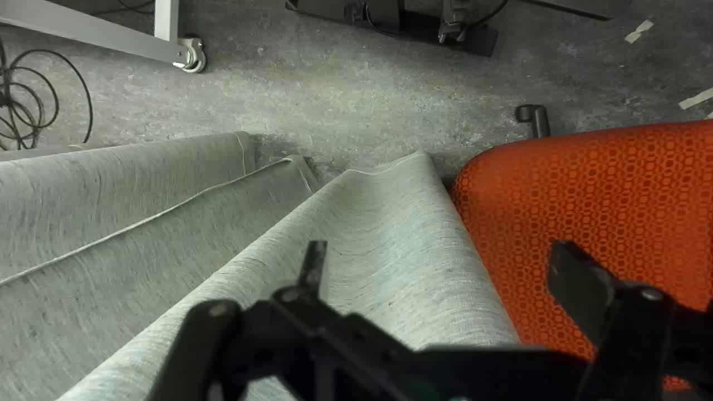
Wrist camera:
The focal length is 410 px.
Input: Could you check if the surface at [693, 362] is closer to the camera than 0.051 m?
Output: nope
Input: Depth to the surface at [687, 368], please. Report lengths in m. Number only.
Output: 0.113
